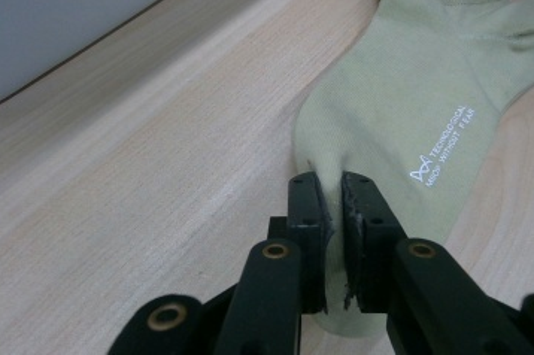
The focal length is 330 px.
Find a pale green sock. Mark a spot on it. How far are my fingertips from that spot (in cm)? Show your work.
Where the fingertips would meet: pixel (330, 197), depth: about 11.4 cm
Pale green sock: pixel (404, 106), depth: about 14.7 cm
Forward = object depth - fingertip depth = 14.7 - 11.4 = 3.3 cm
Right of the fingertips: about 3.7 cm
Down from the fingertips: about -3.9 cm
Straight-line distance = sqrt(forward^2 + right^2 + down^2) = sqrt(3.3^2 + 3.7^2 + (-3.9)^2) = 6.3 cm
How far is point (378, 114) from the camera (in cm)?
14.3
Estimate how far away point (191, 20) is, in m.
0.16
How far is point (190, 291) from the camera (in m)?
0.12
